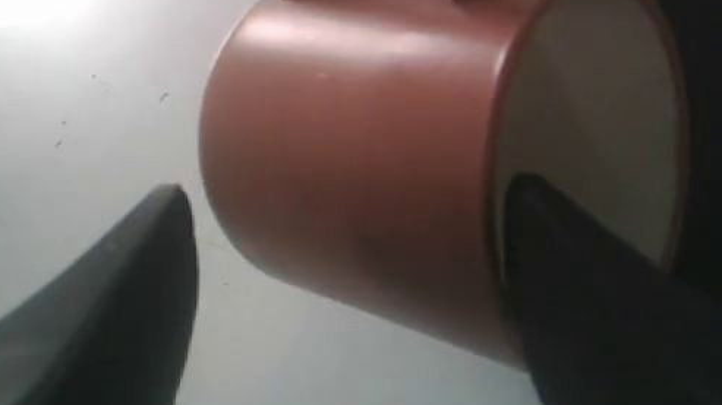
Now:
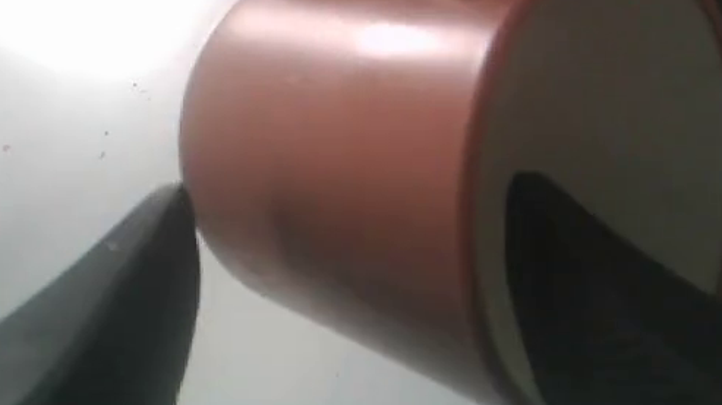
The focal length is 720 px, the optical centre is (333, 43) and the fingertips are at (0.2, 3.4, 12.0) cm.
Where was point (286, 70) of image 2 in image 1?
[313, 72]
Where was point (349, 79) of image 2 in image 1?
[377, 82]
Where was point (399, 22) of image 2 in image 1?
[422, 34]
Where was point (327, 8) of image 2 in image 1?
[349, 17]
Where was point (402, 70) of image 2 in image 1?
[428, 76]
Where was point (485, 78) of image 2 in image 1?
[502, 85]
